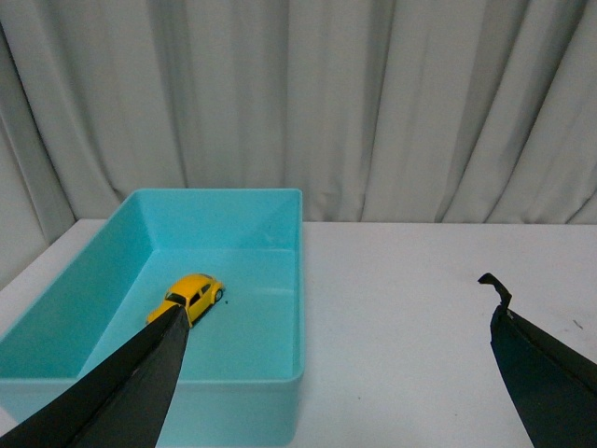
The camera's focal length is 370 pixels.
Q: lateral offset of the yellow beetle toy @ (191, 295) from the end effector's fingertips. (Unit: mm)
left 127 mm
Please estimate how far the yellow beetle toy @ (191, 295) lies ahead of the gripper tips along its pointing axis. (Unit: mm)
244 mm
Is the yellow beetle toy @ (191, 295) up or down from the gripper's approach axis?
down
